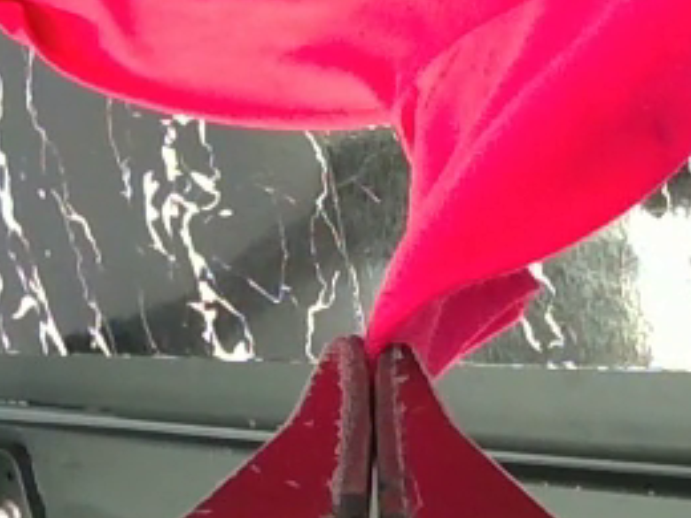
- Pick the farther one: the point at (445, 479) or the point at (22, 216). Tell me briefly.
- The point at (22, 216).
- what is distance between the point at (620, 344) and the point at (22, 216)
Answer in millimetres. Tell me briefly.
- Close to 310 mm.
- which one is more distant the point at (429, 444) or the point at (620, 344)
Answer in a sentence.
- It would be the point at (620, 344).
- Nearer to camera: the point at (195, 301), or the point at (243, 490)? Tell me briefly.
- Closer: the point at (243, 490)
